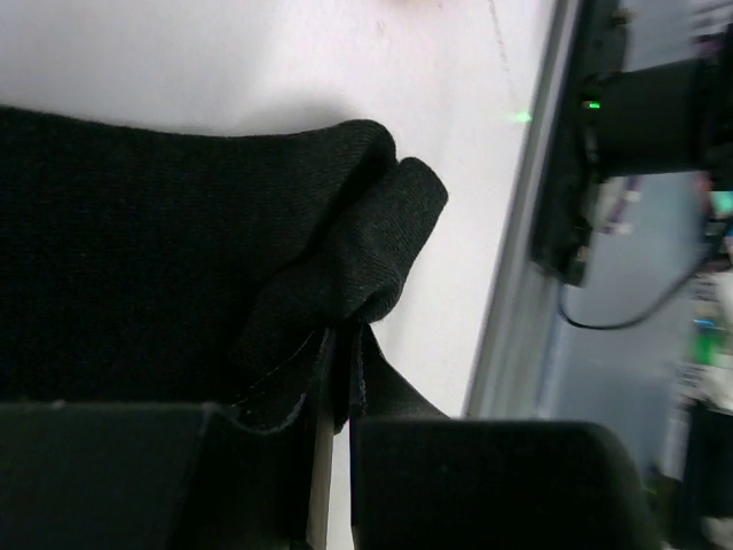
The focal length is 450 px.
The Euclidean distance from pixel (363, 79) to the black sock at (139, 253) measures 10.2 cm.
The Euclidean distance from pixel (346, 217) to pixel (668, 426) measures 61.7 cm.
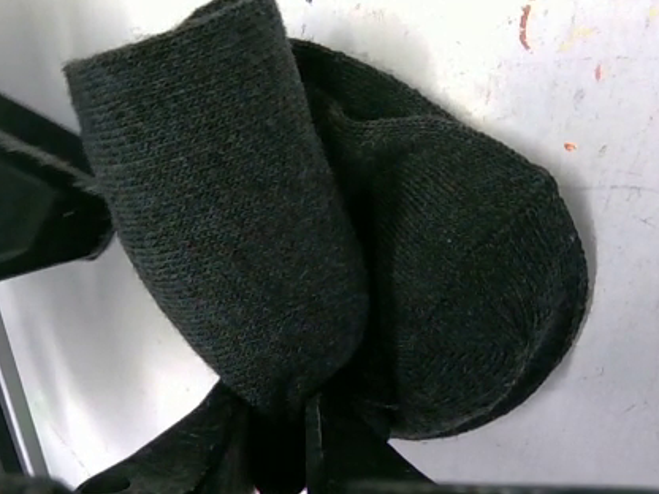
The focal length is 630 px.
The Euclidean distance from pixel (148, 129) to pixel (175, 353) measures 12.3 cm.
The Euclidean distance from pixel (167, 395) to pixel (224, 231) measures 13.4 cm.
